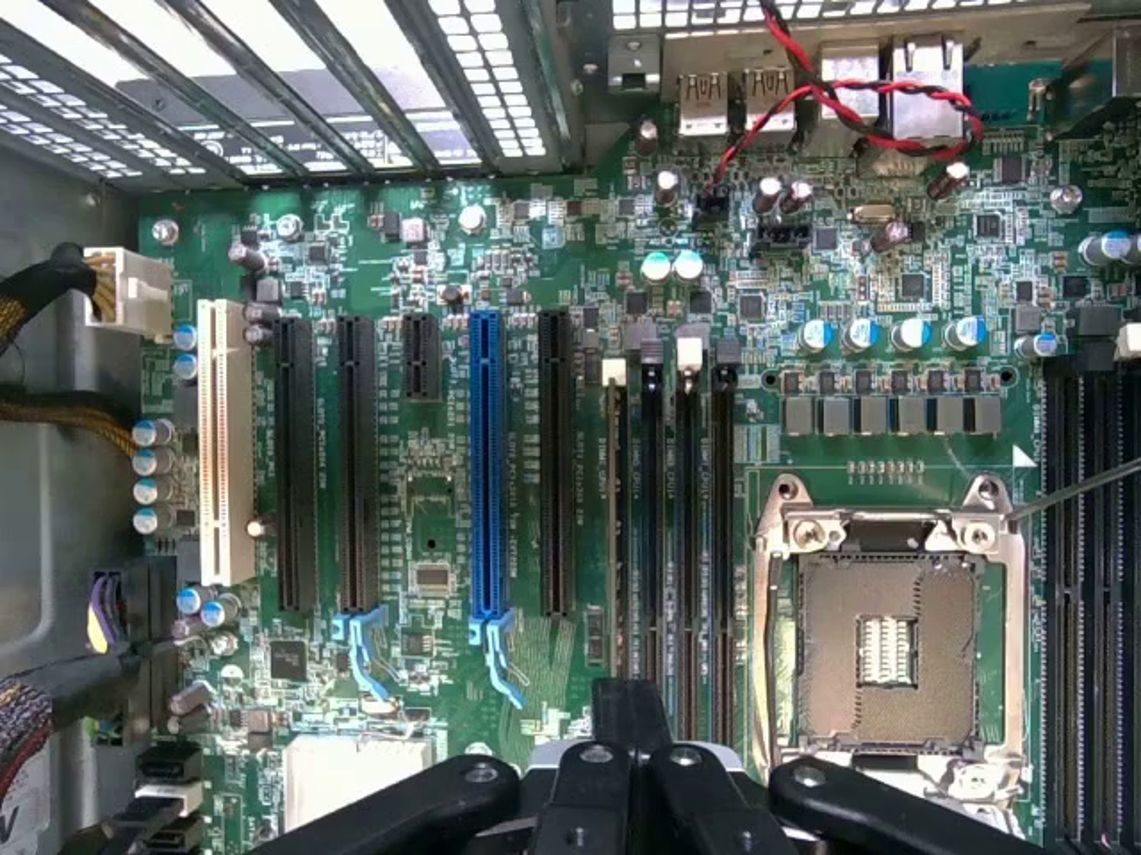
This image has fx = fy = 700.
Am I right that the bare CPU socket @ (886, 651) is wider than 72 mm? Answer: no
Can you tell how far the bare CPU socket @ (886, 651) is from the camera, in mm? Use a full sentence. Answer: The distance from the camera to the bare CPU socket @ (886, 651) is 204 mm.
